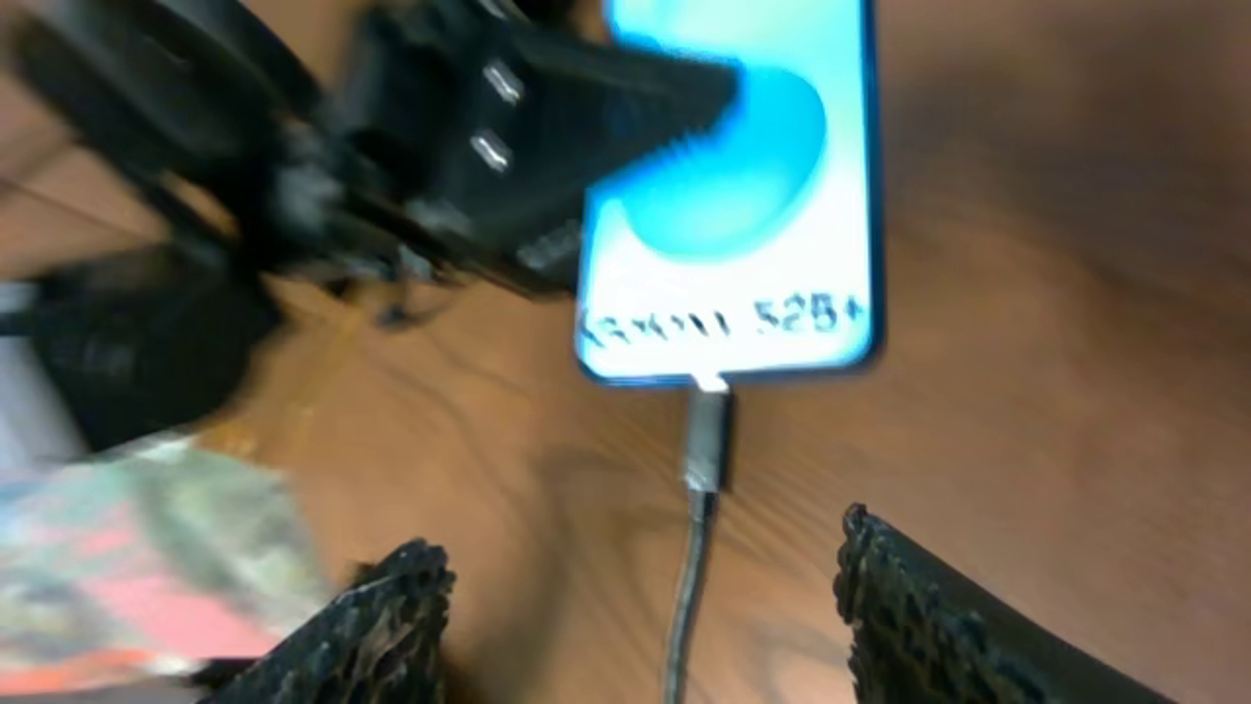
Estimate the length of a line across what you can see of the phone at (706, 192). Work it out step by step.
Real size ≈ 7.3 cm
Opposite edges: (589, 192), (880, 192)
Size in the image = 880 - 589 = 291 px
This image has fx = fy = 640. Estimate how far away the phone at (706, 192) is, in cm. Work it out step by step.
Distance = focal length × real size / size in the image = 640 × 7.3 / 291 = 16.1 cm
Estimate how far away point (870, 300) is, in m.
0.131
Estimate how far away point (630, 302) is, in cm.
16.1
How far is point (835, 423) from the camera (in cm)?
32.8
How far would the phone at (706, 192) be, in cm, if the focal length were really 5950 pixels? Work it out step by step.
Distance = focal length × real size / size in the image = 5950 × 7.3 / 291 = 149.3 cm
